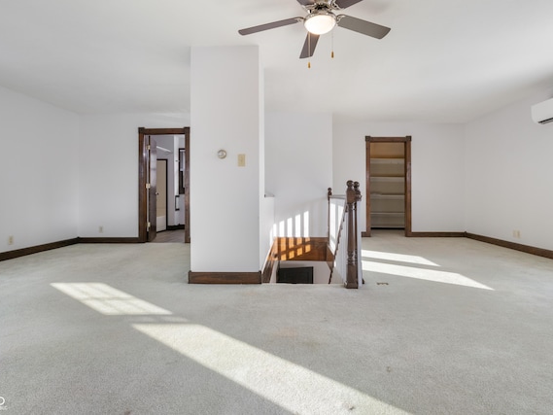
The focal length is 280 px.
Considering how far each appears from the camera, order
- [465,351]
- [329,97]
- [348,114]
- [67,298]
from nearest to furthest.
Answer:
[465,351], [67,298], [329,97], [348,114]

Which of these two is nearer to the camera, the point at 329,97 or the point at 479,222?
the point at 329,97

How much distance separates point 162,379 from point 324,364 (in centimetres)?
80

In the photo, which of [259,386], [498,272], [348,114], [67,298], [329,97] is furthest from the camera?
[348,114]

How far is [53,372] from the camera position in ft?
4.75

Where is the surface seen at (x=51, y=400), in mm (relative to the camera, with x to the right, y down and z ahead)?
(-964, 830, 1245)

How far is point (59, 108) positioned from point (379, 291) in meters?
6.04

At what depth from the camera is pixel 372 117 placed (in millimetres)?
5637

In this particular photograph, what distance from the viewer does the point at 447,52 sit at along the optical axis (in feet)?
9.82

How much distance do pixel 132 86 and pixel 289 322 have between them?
3.98m

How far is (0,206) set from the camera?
4180 millimetres

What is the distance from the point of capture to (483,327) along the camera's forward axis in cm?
184

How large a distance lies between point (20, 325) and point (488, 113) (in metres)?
7.11

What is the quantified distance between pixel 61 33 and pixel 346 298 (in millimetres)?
3635

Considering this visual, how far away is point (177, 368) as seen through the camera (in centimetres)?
145

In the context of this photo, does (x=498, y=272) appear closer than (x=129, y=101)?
Yes

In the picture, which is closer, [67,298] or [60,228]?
[67,298]

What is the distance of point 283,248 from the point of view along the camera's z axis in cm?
547

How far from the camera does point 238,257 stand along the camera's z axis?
294 cm

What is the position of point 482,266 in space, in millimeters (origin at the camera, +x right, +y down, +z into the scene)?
(2624, 753, 3432)

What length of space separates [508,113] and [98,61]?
626 centimetres

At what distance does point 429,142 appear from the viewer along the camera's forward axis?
5.99 m

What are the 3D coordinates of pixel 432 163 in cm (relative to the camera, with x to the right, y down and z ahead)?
(345, -96, 599)
